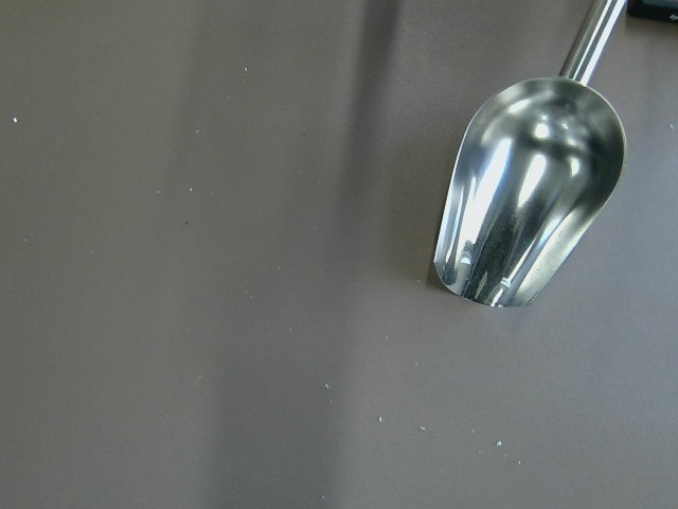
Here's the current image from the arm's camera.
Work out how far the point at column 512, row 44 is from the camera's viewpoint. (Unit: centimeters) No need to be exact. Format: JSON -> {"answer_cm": 34}
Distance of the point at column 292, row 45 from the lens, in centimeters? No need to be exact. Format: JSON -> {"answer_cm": 35}
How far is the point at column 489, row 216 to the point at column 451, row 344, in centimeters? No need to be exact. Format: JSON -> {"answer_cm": 9}
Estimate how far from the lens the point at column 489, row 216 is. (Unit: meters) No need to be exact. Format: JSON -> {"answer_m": 0.32}
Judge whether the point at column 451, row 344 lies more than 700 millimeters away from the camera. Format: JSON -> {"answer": false}
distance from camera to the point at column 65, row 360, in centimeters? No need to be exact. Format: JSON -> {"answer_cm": 35}
